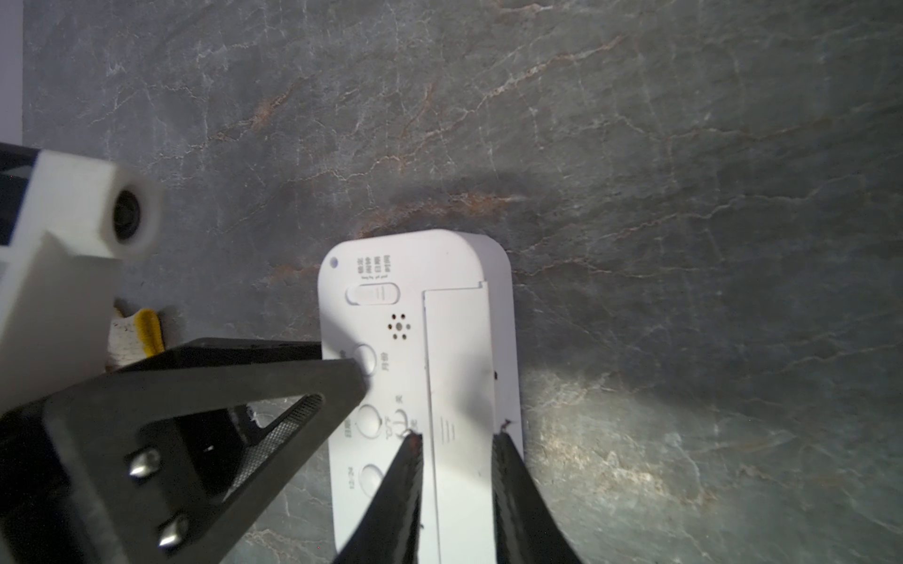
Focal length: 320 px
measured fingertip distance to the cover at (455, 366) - 2.6 cm.
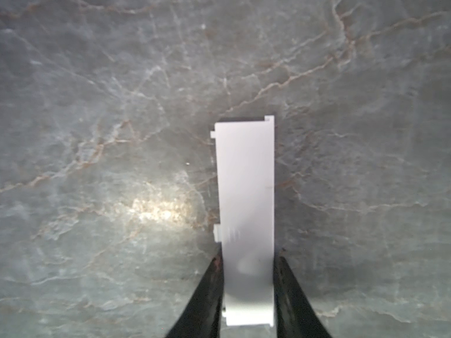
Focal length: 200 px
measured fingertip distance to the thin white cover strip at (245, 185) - 4.1 cm.
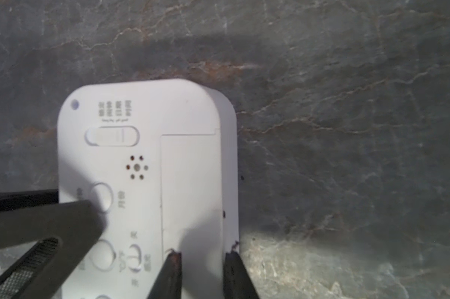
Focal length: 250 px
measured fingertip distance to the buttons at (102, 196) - 4.8 cm.
